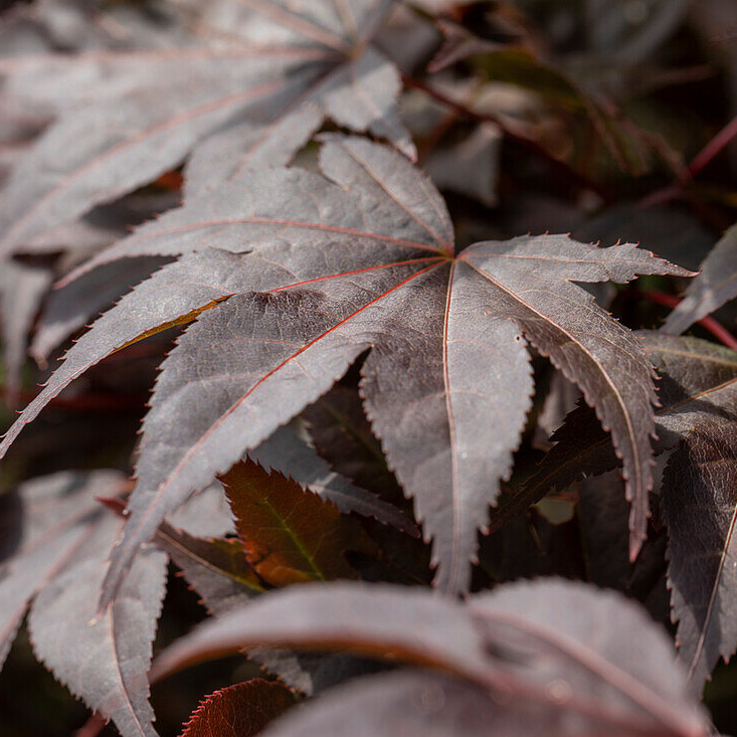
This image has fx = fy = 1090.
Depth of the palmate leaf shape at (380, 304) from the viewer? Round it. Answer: Approximately 14 centimeters.
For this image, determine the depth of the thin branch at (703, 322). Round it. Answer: Approximately 16 centimeters.
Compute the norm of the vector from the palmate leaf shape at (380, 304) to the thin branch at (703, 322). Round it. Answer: Approximately 5 centimeters.
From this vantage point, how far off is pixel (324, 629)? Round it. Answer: Approximately 9 centimeters.
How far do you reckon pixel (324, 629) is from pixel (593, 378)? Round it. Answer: Approximately 5 centimeters.
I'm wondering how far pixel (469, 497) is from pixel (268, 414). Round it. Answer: Approximately 2 centimeters.
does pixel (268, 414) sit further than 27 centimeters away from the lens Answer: No.
